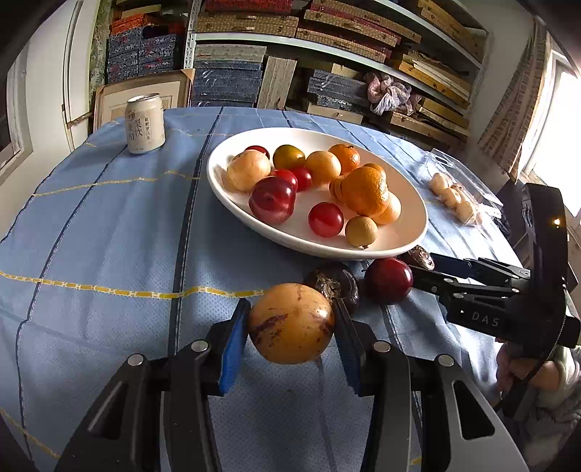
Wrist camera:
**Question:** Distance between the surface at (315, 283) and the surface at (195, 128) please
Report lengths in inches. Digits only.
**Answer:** 15.2

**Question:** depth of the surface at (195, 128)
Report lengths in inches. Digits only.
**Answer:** 14.2

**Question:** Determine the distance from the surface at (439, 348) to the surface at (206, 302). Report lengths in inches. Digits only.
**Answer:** 7.6

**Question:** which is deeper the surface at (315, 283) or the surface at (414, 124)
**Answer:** surface at (414, 124)

